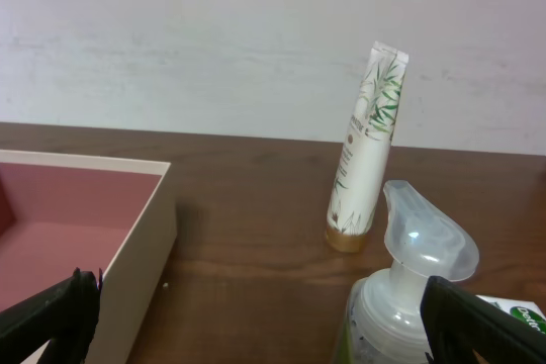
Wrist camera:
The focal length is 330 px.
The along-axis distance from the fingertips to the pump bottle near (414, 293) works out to 3.1 cm.
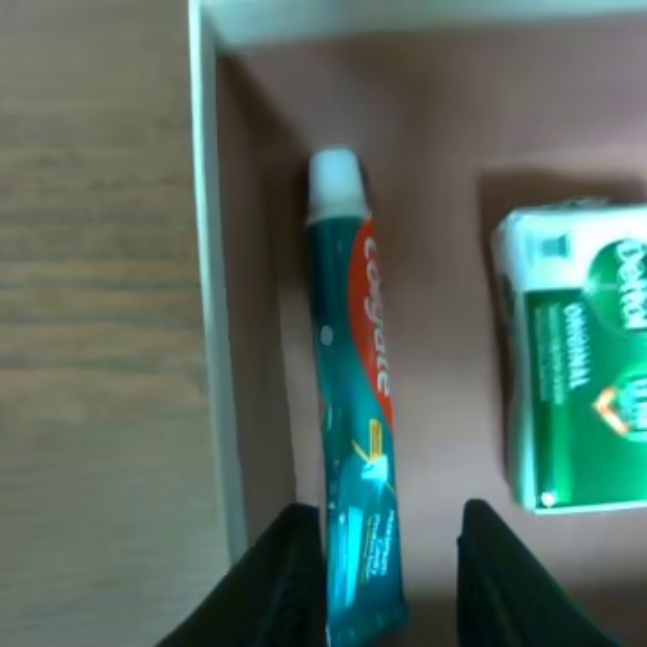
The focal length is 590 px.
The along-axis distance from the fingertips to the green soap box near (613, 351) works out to 7.0 cm.
